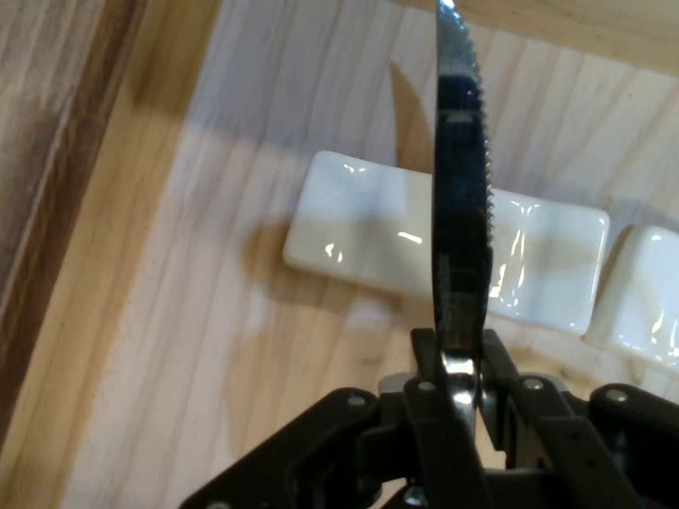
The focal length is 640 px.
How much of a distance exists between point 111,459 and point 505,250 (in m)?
0.168

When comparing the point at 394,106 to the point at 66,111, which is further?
the point at 394,106

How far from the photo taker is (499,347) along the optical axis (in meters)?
0.168

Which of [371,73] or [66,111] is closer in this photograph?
[66,111]

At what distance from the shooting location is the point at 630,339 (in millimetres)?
215

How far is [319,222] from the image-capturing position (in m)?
0.224

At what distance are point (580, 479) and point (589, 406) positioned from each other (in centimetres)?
4.1

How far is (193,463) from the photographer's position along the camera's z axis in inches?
9.71

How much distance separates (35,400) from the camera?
255mm

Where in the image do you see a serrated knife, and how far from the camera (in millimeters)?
(459, 223), 162 millimeters

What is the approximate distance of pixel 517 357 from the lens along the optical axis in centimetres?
23.6

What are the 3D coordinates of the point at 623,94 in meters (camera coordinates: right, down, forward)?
(0.101, -0.057, 0.231)

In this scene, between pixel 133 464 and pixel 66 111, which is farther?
pixel 133 464

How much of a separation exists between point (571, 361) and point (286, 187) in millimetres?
123

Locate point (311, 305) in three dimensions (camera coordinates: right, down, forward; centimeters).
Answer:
(-1.1, 2.0, 24.3)

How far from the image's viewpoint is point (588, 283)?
21.3cm

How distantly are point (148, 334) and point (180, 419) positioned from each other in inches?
1.38

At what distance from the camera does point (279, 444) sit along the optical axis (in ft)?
0.384
